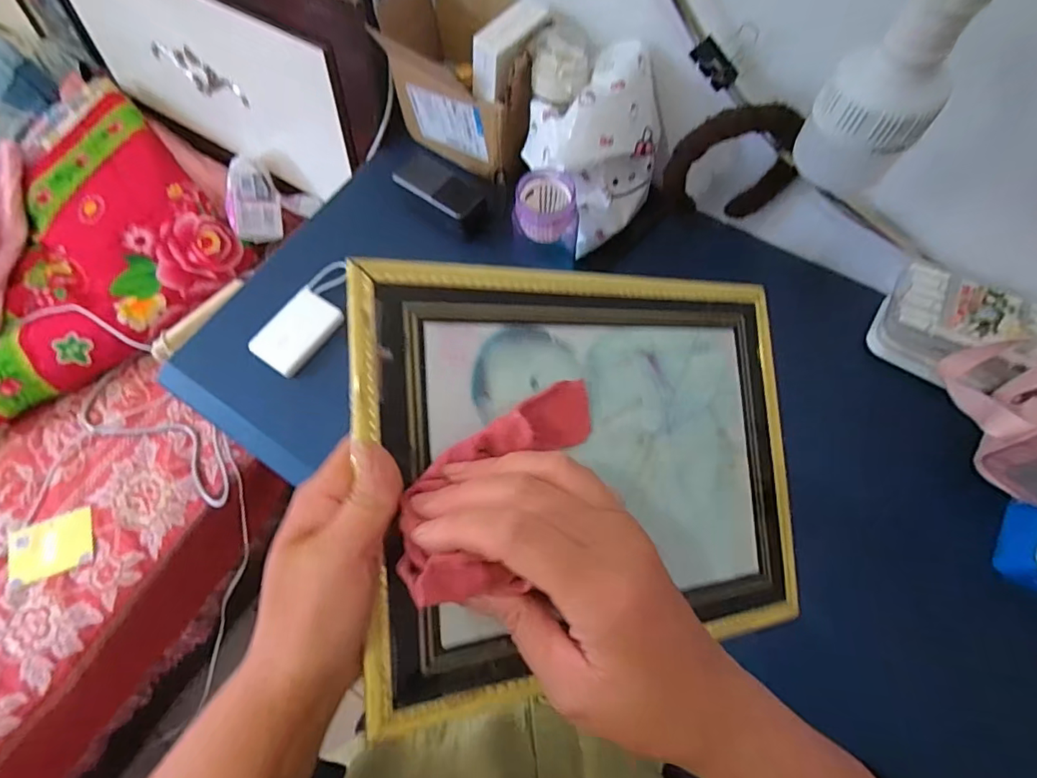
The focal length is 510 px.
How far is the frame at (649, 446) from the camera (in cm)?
28.1
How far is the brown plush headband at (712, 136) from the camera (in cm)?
58.6
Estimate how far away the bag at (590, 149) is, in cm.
61.7
